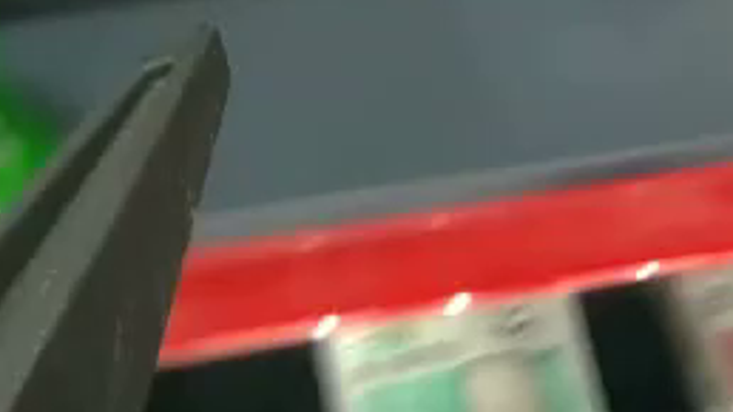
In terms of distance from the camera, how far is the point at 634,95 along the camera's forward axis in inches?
14.46

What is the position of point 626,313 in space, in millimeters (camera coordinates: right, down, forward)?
(212, 88, 755)

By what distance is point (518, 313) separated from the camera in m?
0.667

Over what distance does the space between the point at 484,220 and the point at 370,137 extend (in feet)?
0.190

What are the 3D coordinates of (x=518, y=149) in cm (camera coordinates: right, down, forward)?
(6.0, -2.2, 36.2)

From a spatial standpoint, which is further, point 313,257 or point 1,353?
point 313,257

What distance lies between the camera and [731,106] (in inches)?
13.91

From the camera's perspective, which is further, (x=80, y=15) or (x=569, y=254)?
(x=80, y=15)

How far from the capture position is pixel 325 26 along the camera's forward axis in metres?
0.434

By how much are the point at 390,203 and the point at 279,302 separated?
60mm

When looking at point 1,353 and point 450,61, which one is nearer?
point 1,353

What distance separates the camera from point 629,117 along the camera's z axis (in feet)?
1.185

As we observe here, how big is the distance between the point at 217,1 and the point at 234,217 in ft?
0.465

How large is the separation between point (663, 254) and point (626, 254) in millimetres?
15

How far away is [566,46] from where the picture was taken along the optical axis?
0.395 m

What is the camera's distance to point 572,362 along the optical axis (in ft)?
2.142

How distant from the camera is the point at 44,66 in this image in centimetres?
44.5

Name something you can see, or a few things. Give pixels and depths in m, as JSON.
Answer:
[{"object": "shelf", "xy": [467, 61], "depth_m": 0.401}]
